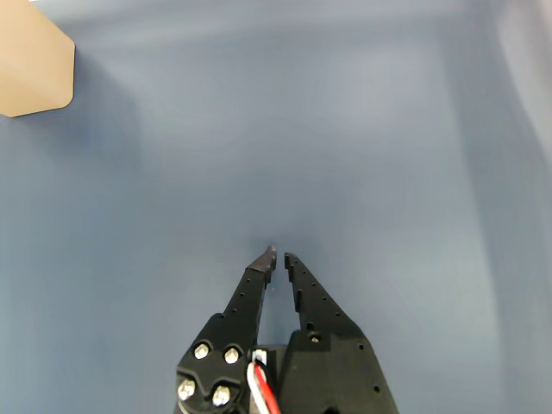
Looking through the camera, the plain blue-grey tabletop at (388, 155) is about 6.6 inches away.
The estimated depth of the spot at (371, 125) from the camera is 6.8 inches.
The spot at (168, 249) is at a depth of 6.8 inches.
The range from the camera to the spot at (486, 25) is 7.0 inches.
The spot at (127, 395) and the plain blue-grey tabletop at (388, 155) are 10.7 inches apart.
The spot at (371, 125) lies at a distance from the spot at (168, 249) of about 7.6 inches.
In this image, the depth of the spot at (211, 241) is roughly 6.7 inches.
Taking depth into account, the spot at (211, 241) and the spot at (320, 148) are 4.6 inches apart.
